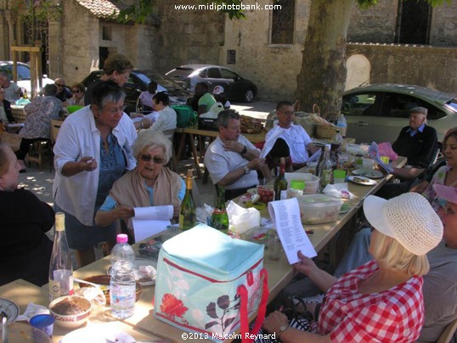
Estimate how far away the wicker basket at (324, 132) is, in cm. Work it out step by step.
Edges: (315, 130), (336, 130)
Physical span ≈ 29.5 cm
Apparent span = 336 − 315 = 21 px
Focal length ≈ 480 px
Depth = focal length × physical span ÷ apparent span = 480 × 29.5 ÷ 21 = 674.3 cm
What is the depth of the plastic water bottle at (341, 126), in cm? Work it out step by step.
Edges: (339, 115), (345, 136)
Physical span ≈ 33.0 cm
Apparent span = √((345 − 339)² + (136 − 115)²) = 22 px
Depth = focal length × physical span ÷ apparent span = 480 × 33.0 ÷ 22 = 720.0 cm
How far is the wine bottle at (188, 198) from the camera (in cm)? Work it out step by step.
Edges: (188, 170), (187, 229)
Physical span ≈ 36.1 cm
Apparent span = √((188 − 187)² + (229 − 170)²) = 59 px
Depth = focal length × physical span ÷ apparent span = 480 × 36.1 ÷ 59 = 293.7 cm
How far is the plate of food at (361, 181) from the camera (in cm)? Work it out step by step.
Edges: (347, 177), (376, 183)
Physical span ≈ 28.5 cm
Apparent span = √((376 − 347)² + (183 − 177)²) = 30 px
Depth = focal length × physical span ÷ apparent span = 480 × 28.5 ÷ 30 = 456.0 cm
